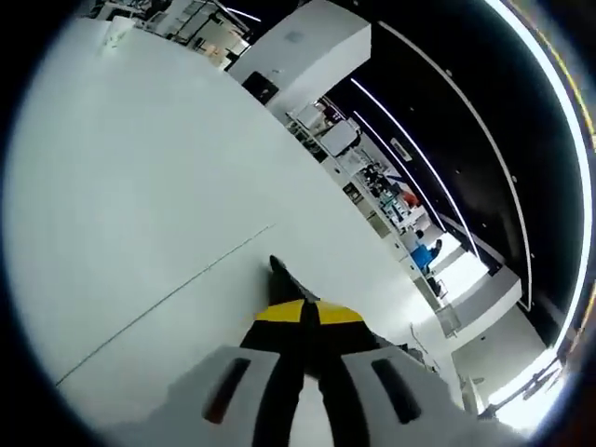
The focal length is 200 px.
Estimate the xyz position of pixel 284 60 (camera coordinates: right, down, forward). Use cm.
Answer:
(-28.1, -190.9, 180.4)

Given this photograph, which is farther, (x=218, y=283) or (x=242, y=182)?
(x=242, y=182)

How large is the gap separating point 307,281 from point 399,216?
596.7 centimetres

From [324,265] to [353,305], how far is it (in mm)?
75

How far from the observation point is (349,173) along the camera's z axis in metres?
2.169

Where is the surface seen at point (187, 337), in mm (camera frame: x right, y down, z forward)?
(-70, 69, 82)

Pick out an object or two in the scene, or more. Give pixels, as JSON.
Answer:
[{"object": "cup", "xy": [116, 33]}]

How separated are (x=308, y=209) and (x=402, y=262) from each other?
90.00 inches

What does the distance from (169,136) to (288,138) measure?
0.674 m

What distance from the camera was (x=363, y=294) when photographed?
317mm

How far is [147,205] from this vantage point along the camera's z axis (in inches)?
4.42

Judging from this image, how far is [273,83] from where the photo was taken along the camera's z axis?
6.225 ft

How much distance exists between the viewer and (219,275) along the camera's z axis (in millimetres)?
134

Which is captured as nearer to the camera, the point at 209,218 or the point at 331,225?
the point at 209,218

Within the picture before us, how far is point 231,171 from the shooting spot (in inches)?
9.66

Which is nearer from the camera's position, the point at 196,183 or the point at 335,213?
the point at 196,183

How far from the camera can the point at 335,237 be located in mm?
395

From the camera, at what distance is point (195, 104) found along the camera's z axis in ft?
0.941
